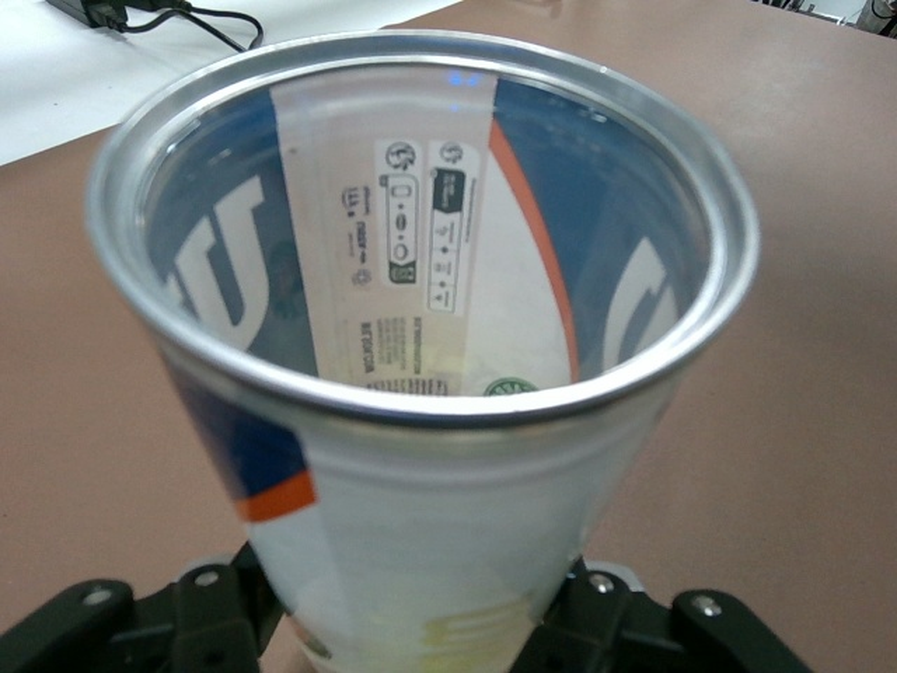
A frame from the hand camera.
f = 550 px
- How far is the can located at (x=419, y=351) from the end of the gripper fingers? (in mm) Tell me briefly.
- 60 mm away.
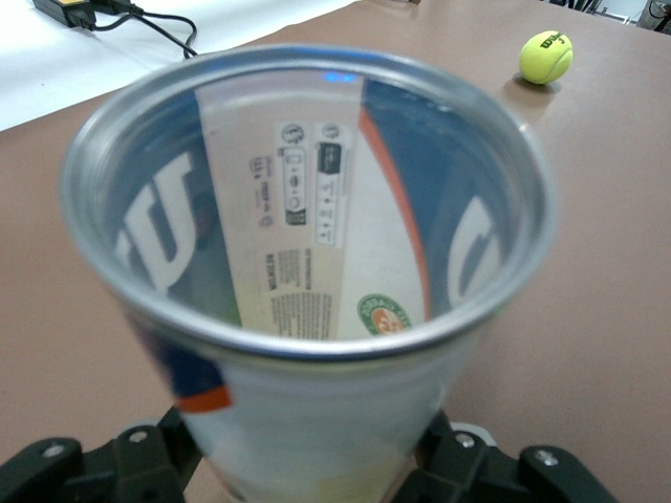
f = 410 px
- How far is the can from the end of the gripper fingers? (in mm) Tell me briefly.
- 60 mm away.
